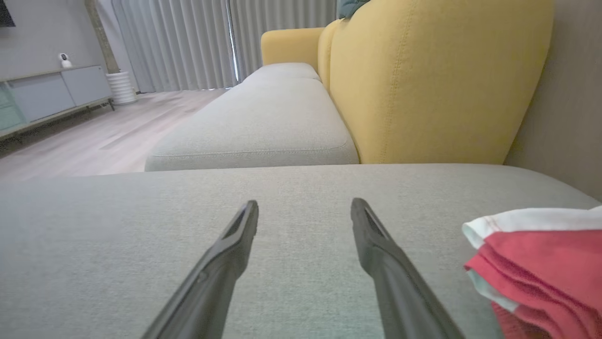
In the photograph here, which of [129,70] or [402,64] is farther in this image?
[129,70]

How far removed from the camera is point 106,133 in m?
1.874

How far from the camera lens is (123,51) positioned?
10.130 ft

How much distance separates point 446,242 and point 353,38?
0.713 metres

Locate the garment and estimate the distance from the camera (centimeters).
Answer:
(541,264), 12.1 centimeters

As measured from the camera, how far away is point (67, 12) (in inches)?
89.71

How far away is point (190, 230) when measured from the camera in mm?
248

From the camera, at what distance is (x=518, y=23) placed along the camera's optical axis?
0.361 m

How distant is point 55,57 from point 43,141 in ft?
3.438

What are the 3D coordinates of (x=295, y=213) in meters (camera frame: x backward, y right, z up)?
(-0.265, -0.007, -0.029)

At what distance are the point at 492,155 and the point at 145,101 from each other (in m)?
3.596

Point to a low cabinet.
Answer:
(47,94)

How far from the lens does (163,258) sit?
217 mm

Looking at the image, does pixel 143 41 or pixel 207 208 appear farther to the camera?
pixel 143 41

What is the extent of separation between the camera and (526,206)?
0.875ft

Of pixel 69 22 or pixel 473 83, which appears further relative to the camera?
pixel 69 22

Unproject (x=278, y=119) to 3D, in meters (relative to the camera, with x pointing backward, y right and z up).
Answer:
(-0.667, -0.067, 0.199)

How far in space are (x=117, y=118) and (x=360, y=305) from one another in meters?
2.927

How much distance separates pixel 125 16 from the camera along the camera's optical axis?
2.978 m
